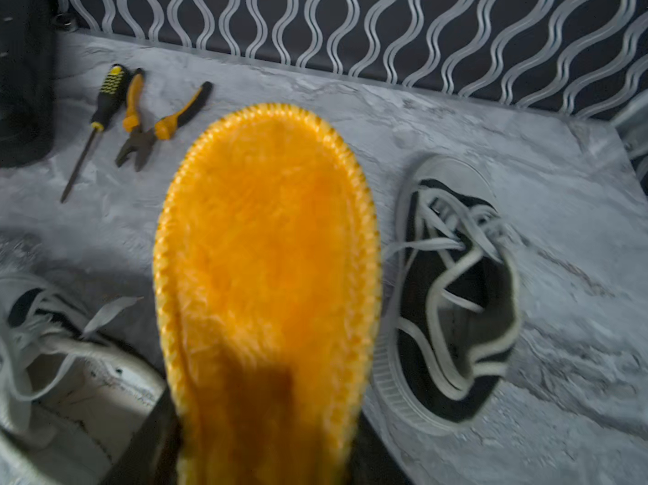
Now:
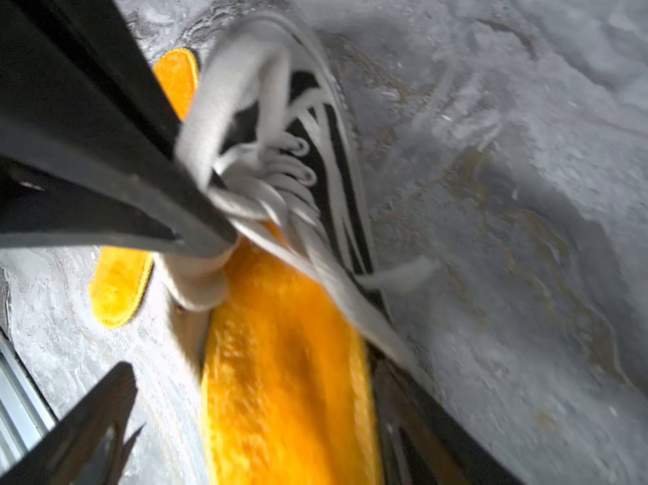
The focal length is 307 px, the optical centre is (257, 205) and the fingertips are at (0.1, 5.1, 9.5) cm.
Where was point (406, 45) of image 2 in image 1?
[128, 267]
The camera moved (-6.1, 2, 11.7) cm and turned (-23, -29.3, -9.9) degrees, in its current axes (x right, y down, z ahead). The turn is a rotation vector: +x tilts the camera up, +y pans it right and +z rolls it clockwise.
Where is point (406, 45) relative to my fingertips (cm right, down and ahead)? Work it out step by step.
In image 1: (128, 267)
Lens distortion: small
Without the rotation = (128, 267) rotated by (23, 29.3, 9.9) degrees = (295, 132)
Shift in x = 295 − 406 = -111 px
Pixels from centre = 295 − 257 = 38 px
Depth = (focal length × move right − pixels from centre × move ahead) / shift = (307 × (-6.1) − 38 × 11.7) / (-111) = (-1872.7 − 444.6) / (-111) = -2317.3 / (-111) = 20.9 cm
Right of the camera ≈ 10.2 cm
Down from the camera ≈ -10.2 cm
Offset = (right, down, depth) − fingertips = (10.2, -10.2, 20.9) − (0.1, 5.1, 9.5) = (10.1, -15.3, 11.4) cm
Between the fingers? no
